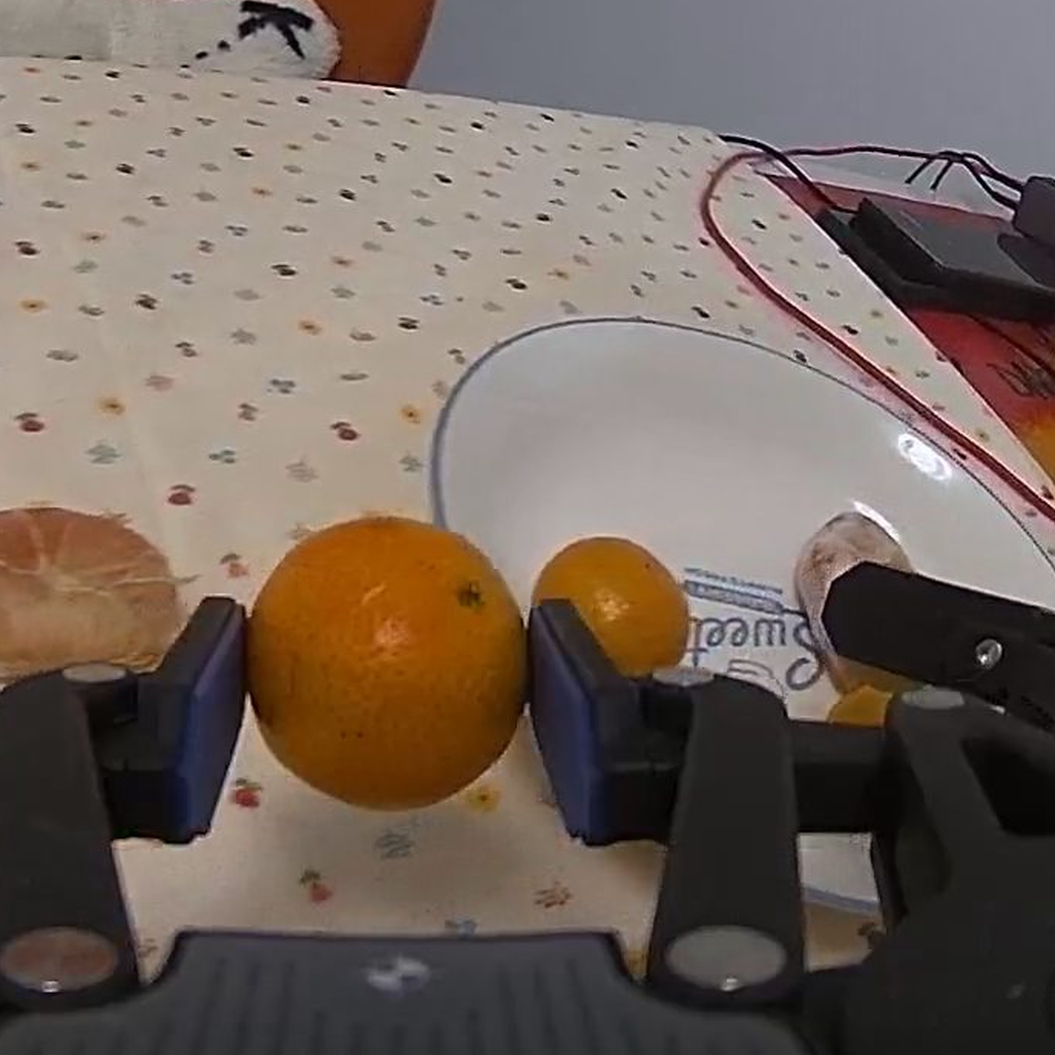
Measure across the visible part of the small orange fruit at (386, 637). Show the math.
Physical size ~ 3.8 cm
Edges: (386, 517), (386, 808)
Size in the image = 808 - 517 = 291 px
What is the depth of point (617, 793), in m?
0.100
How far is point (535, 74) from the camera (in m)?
1.607
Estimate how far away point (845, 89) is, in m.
1.121
